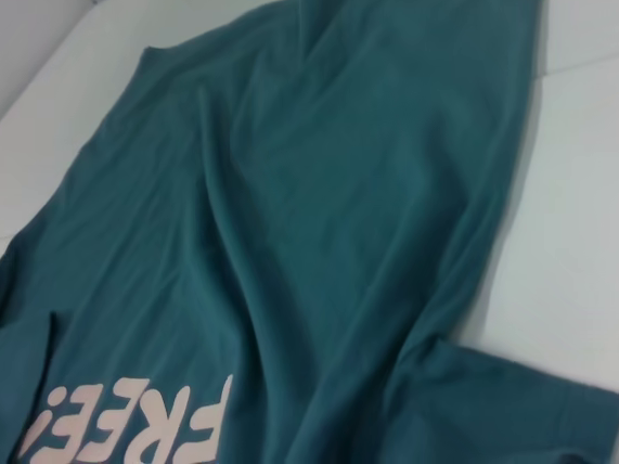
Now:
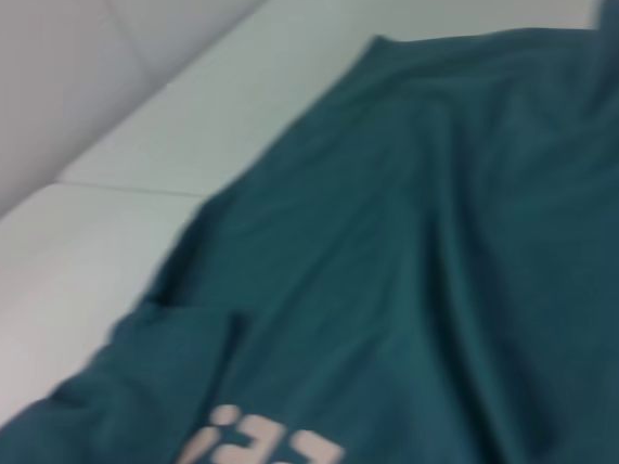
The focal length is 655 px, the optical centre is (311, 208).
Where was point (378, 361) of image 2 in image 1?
[172, 302]
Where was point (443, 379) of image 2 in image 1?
[217, 293]
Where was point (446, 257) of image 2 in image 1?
[212, 203]
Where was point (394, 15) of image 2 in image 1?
[162, 27]
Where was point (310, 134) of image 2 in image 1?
[103, 148]
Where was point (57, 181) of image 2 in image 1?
out of view
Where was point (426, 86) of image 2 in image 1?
[191, 76]
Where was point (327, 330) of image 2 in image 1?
[132, 296]
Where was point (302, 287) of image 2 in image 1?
[109, 273]
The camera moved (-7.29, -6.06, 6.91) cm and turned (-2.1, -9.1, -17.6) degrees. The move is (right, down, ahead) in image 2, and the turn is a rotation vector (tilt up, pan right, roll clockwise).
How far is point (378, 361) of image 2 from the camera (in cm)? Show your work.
Match in image 1: (172, 302)
Lens distortion: small
With the camera's turn undone = (172, 302) rotated by (2.1, 9.1, 17.6) degrees = (259, 247)
Disparity in x = 259 - 378 = -119 px
Pixels from centre = 259 - 311 = -52 px
Depth = (focal length * move right - pixels from centre * move ahead) / disparity = (655 * (-7.29) - (-52) * 6.91) / (-119) = (-4774.95 - (-359.32)) / (-119) = -4415.63 / (-119) = 37.1 cm
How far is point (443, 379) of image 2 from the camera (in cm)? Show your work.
Match in image 1: (217, 293)
Lens distortion: small
With the camera's turn undone = (217, 293) rotated by (2.1, 9.1, 17.6) degrees = (303, 252)
Disparity in x = 303 - 443 = -140 px
Pixels from centre = 303 - 311 = -8 px
Depth = (focal length * move right - pixels from centre * move ahead) / disparity = (655 * (-7.29) - (-8) * 6.91) / (-140) = (-4774.95 - (-55.28)) / (-140) = -4719.67 / (-140) = 33.7 cm
